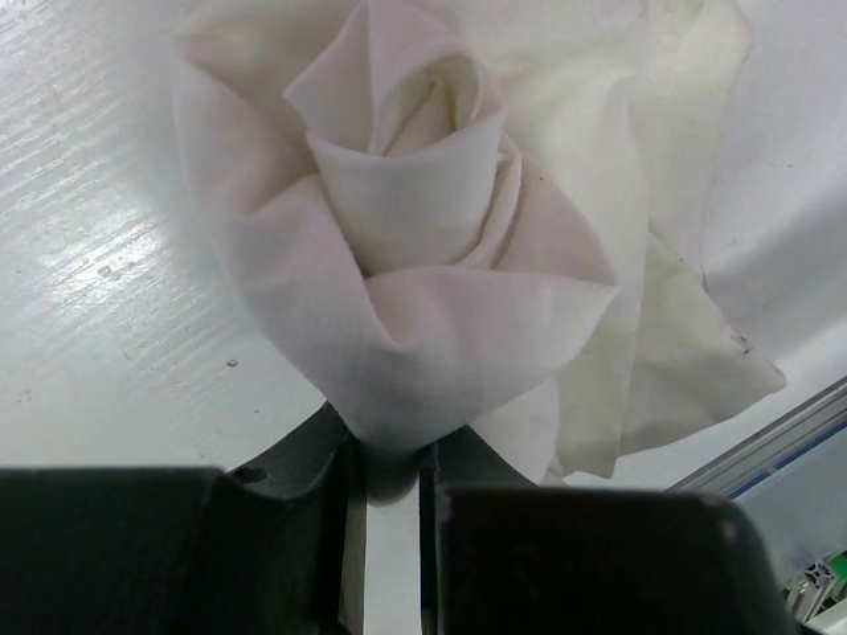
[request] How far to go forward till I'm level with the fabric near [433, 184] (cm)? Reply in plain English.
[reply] Estimated 0.9 centimetres.
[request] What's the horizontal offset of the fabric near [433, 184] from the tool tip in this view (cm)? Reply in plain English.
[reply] 0.8 centimetres right.
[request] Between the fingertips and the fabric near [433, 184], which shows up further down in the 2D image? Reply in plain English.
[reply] In the 2D image, the fingertips appear further down.
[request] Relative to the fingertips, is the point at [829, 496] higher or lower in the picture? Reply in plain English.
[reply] The point at [829, 496] is lower in the picture.
